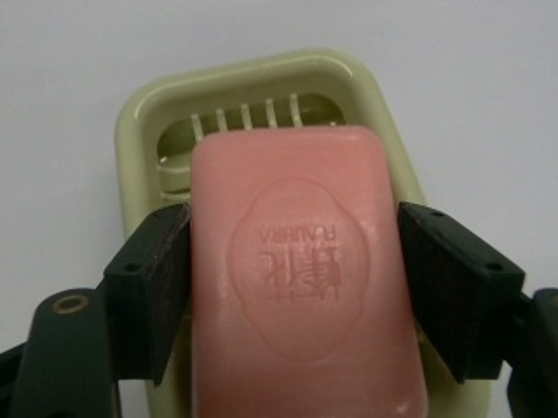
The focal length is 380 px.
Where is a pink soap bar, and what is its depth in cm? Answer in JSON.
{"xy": [306, 340], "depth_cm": 7.7}
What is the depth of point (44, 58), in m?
0.164
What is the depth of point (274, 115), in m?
0.135
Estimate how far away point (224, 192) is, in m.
0.086
